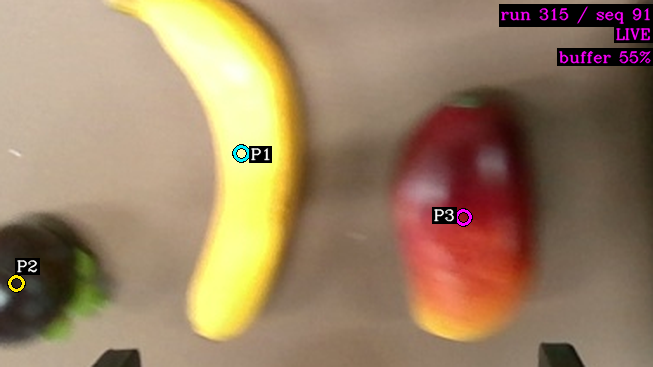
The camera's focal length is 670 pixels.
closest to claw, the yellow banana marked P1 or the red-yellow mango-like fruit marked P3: the red-yellow mango-like fruit
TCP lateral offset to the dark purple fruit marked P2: left: 17.1 cm
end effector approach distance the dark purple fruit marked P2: 15.8 cm
